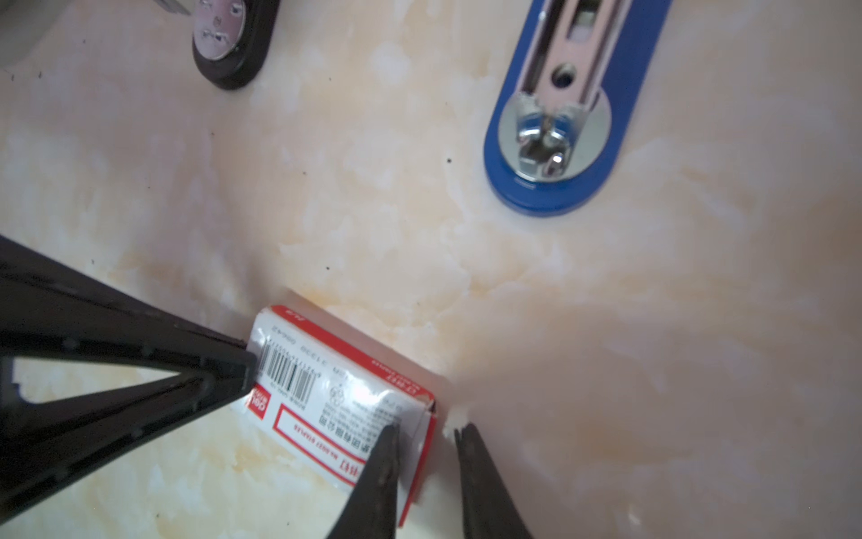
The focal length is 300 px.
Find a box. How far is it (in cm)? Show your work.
Location: (327, 395)
Edge pixels: (248, 345), (426, 457)
Span in the image = sqrt((426 - 248)**2 + (457 - 345)**2) = 210 px
Physical span ~ 7.5 cm
Depth = focal length * physical span / span in the image = 300 * 7.5 / 210 = 10.7 cm
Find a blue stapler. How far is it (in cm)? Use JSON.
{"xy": [576, 75], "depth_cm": 6.5}
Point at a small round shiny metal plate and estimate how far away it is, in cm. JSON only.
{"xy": [213, 41], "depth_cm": 12.4}
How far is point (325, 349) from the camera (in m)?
0.10
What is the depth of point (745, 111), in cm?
7.7
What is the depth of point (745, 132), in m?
0.08
